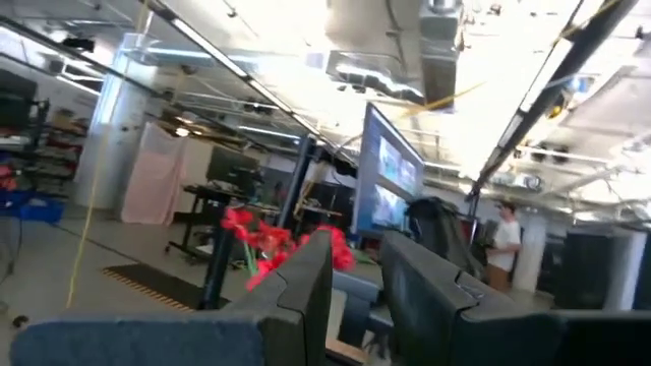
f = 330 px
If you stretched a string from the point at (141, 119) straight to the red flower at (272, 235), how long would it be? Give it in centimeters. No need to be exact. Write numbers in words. Six hundred twenty-three centimetres.
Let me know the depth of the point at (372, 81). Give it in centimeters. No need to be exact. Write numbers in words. Three hundred ninety-eight centimetres.
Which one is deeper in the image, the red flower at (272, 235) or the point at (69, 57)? The point at (69, 57).
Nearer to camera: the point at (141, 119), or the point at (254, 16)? The point at (254, 16).
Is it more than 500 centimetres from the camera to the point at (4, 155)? No.
